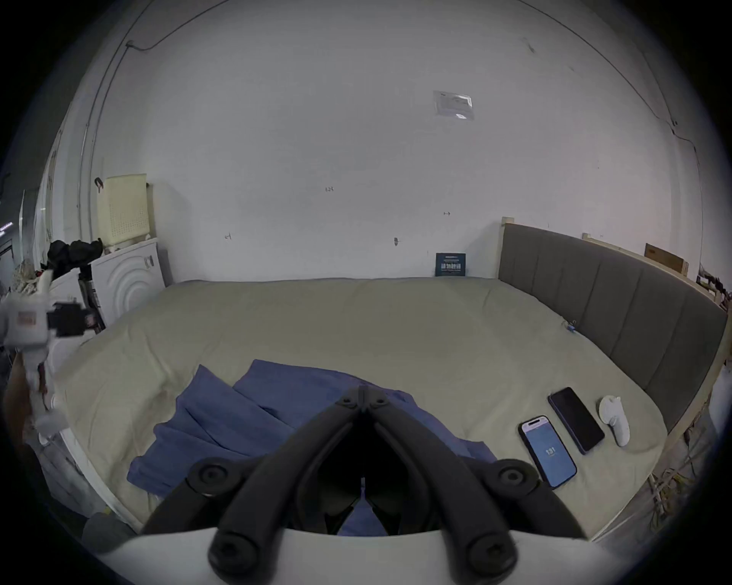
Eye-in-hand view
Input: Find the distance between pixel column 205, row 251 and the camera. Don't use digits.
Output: One thousand one hundred twenty-six millimetres
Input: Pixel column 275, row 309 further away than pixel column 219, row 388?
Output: Yes
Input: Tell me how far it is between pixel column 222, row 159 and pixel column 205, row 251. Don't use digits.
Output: Five hundred eighty-six millimetres
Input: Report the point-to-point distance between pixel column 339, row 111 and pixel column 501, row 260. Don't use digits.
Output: One thousand one hundred fifty-nine millimetres
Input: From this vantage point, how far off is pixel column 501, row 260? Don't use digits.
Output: One thousand fifteen millimetres
